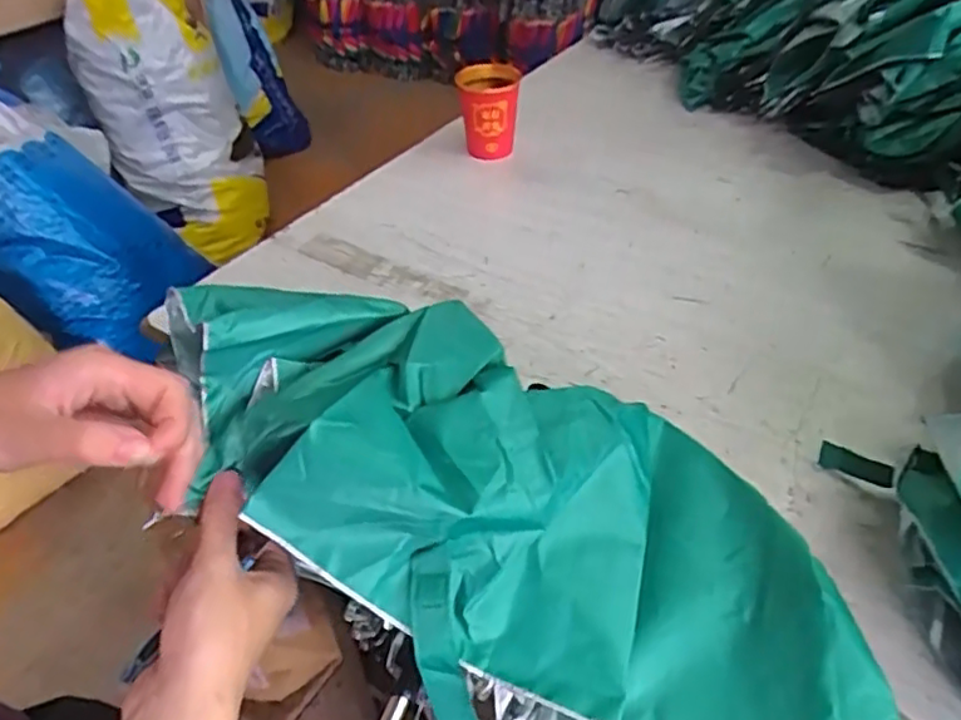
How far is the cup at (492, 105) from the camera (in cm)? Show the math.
Edges: (488, 63), (488, 161)
Physical span ~ 11.2 cm
Span in pixels = 161 - 63 = 98 px
Focal length ~ 720 px
Distance from the camera = focal length * physical span / span in pixels = 720 * 11.2 / 98 = 82.3 cm
